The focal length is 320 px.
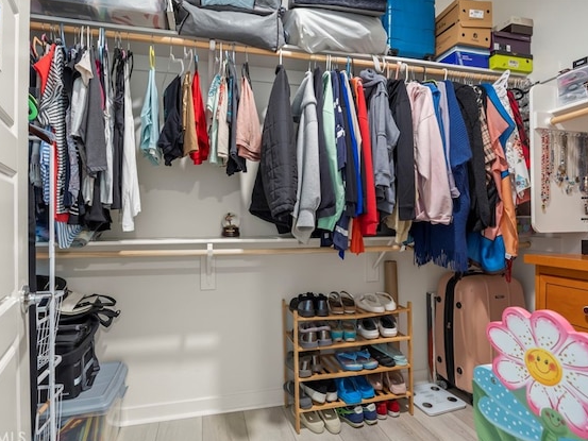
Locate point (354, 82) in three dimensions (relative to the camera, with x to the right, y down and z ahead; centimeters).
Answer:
(27, -63, 148)

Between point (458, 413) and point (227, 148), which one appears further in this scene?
point (458, 413)

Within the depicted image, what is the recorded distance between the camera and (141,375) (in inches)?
65.0

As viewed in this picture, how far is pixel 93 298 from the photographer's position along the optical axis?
4.78 ft

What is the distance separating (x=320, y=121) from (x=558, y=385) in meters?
1.13

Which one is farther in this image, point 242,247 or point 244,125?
point 242,247

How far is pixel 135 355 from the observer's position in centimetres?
164

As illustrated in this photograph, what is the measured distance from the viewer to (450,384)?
2.03 metres

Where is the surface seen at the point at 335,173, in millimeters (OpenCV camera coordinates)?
(166, -191, 1329)

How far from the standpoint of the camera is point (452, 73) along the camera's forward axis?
179 centimetres

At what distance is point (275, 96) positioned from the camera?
4.43 ft

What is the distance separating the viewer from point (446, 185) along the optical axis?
1.42 m

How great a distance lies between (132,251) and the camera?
56.8 inches

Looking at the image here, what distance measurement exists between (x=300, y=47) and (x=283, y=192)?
787mm

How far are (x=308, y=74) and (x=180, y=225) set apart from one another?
0.99 metres

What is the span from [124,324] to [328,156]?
133 centimetres

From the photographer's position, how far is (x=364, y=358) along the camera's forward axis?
176 centimetres

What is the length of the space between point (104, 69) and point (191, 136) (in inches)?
16.8

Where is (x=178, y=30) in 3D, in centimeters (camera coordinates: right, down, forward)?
(-51, -83, 139)

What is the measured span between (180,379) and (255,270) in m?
0.71

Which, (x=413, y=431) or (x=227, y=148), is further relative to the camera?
(x=413, y=431)
